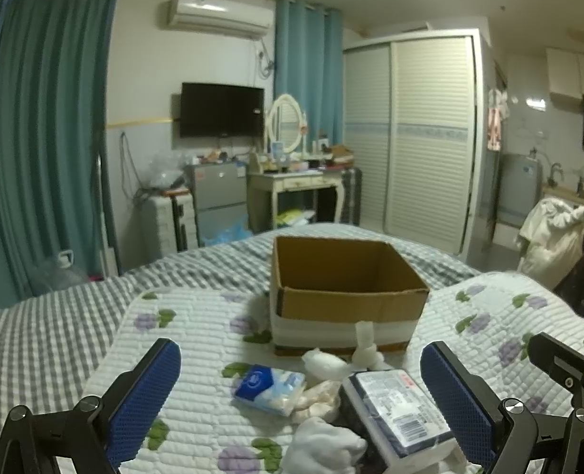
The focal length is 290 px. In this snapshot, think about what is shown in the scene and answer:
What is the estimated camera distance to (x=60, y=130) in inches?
54.96

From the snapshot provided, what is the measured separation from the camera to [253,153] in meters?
2.301

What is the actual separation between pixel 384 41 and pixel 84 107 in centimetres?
254.1

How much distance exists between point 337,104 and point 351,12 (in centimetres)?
113.8

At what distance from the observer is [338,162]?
97.89 inches

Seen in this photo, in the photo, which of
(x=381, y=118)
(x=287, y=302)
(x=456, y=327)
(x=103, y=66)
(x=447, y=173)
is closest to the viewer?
(x=287, y=302)

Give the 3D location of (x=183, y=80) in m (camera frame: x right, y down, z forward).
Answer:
(-0.805, -1.182, 1.864)

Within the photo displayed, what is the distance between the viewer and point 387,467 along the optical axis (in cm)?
17.2

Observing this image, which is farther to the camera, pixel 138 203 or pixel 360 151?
pixel 360 151

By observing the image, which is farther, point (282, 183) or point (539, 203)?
point (282, 183)

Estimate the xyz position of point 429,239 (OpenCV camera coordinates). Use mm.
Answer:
(1192, 10, 2359)

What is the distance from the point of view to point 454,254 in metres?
2.196

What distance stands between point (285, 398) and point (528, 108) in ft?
12.862

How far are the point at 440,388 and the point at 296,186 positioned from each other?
2196 mm

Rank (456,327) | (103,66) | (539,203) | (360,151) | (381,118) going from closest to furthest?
(456,327)
(539,203)
(103,66)
(381,118)
(360,151)

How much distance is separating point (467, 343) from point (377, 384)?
0.726ft

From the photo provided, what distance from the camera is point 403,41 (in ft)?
6.806

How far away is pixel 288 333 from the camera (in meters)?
0.362

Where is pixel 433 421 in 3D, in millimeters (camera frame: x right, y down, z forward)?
(127, 163, 202)

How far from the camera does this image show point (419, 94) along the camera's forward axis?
2.125m

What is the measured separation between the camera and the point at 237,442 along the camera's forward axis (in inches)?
9.79

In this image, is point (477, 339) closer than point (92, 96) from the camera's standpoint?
Yes

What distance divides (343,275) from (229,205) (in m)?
1.556
